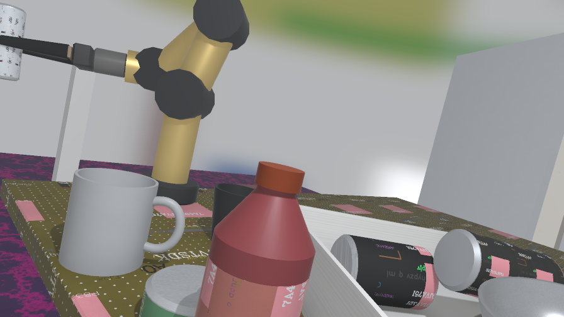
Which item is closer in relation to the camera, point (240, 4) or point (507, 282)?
point (507, 282)

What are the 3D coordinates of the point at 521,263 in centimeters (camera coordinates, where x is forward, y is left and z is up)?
(37.2, -24.8, -10.9)

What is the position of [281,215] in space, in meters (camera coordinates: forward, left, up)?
(0.212, 0.000, -0.034)

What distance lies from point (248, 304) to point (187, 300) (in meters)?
0.097

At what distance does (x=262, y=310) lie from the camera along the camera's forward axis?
202mm

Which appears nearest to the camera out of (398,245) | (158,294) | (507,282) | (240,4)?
(158,294)

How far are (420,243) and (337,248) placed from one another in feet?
0.727

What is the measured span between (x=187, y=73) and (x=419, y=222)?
2.623 ft

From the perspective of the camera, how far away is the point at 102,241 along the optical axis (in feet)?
1.132

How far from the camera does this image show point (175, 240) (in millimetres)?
387

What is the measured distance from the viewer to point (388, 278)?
391 mm

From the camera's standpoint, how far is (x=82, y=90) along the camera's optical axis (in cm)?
219.1

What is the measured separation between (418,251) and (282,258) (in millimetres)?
281

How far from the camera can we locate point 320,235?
1.786ft

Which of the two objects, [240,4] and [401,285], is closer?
[401,285]

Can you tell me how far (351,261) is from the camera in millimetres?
389

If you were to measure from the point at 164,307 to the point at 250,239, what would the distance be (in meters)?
0.114

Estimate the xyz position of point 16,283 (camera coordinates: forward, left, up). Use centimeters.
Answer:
(155.4, 114.7, -54.0)

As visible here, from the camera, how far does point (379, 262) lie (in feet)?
1.289

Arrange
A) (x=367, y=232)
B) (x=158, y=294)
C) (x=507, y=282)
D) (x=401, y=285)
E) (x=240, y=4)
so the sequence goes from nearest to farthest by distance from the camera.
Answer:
(x=158, y=294) → (x=507, y=282) → (x=401, y=285) → (x=367, y=232) → (x=240, y=4)

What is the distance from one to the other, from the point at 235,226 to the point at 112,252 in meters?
0.204

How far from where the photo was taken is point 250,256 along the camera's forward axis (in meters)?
0.199
